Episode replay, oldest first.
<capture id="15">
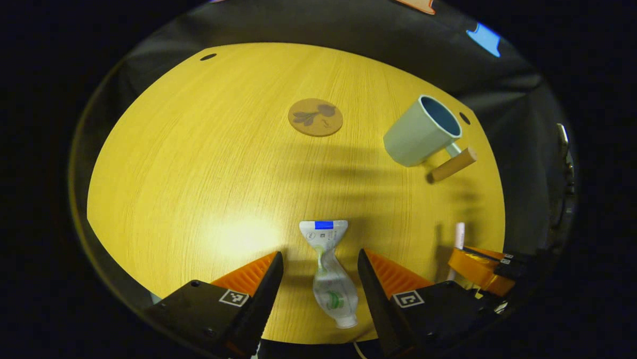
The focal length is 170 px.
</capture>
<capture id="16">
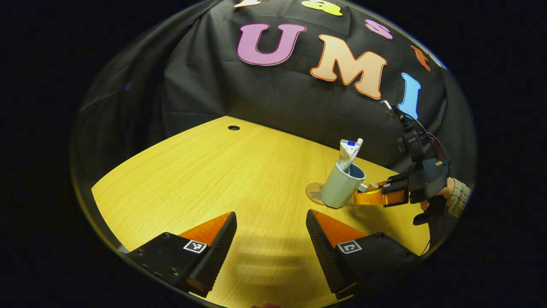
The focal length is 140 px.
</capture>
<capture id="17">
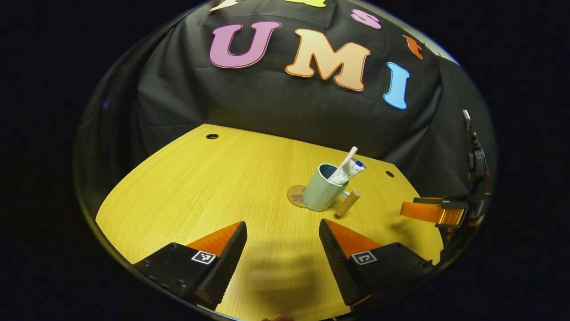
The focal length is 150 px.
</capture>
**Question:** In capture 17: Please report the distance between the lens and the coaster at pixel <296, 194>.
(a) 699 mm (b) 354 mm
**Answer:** b

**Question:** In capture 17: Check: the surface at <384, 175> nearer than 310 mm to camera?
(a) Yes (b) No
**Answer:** b

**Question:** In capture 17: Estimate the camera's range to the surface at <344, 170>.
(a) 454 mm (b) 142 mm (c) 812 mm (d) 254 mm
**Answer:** d

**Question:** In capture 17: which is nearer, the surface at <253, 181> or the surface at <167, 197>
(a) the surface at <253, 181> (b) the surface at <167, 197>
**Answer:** b

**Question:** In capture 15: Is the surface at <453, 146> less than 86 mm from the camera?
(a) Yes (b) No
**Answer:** b

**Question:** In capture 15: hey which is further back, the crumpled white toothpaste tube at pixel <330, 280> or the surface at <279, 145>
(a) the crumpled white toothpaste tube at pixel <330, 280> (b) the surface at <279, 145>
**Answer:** b

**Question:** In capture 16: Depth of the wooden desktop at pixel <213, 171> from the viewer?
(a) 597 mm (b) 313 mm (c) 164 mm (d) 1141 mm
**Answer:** b

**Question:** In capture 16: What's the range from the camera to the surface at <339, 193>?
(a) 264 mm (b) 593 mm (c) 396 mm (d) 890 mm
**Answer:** a

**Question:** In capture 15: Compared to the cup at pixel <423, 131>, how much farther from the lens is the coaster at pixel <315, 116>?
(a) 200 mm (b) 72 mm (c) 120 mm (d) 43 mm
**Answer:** b

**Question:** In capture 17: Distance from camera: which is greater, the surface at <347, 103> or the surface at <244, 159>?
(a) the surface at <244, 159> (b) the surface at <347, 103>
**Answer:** b

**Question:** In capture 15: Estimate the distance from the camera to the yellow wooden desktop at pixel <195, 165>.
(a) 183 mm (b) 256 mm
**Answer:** a

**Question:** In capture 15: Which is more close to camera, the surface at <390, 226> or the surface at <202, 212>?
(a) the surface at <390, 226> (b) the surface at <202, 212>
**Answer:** b

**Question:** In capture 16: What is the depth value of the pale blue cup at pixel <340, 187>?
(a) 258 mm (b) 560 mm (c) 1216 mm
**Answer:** a

